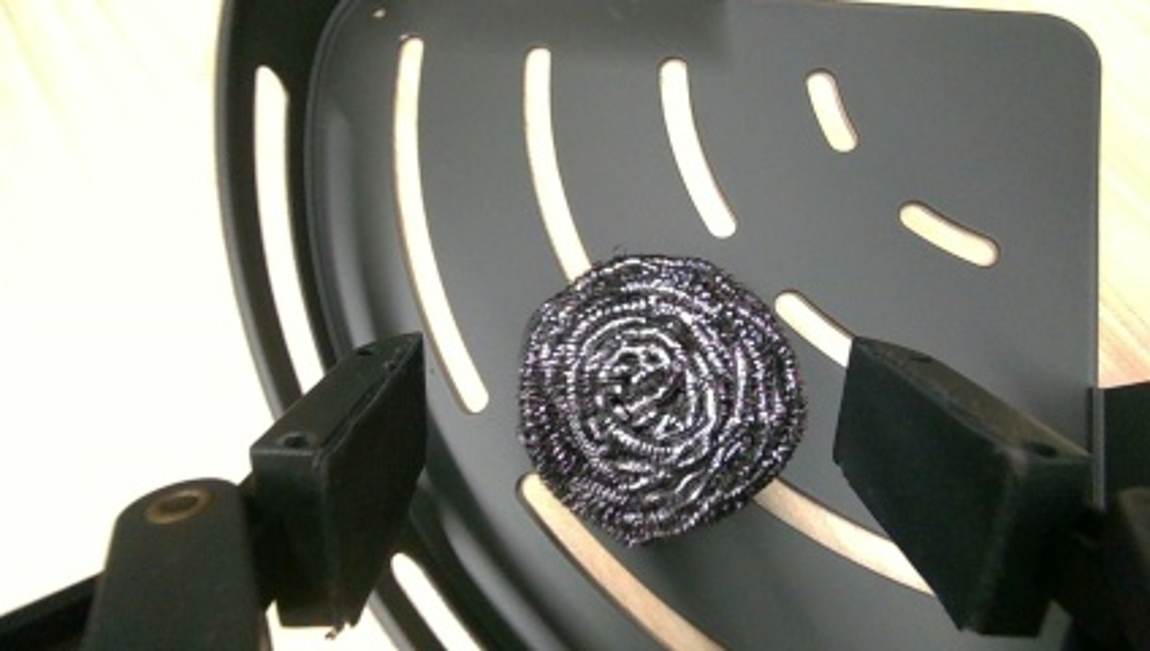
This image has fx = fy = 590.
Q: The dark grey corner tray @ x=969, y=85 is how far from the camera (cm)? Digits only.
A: 15.8
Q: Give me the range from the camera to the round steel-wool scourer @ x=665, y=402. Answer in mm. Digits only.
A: 112
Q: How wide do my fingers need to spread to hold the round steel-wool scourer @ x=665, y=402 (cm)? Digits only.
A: 5.5
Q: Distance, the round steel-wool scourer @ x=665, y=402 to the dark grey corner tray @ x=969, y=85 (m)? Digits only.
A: 0.128
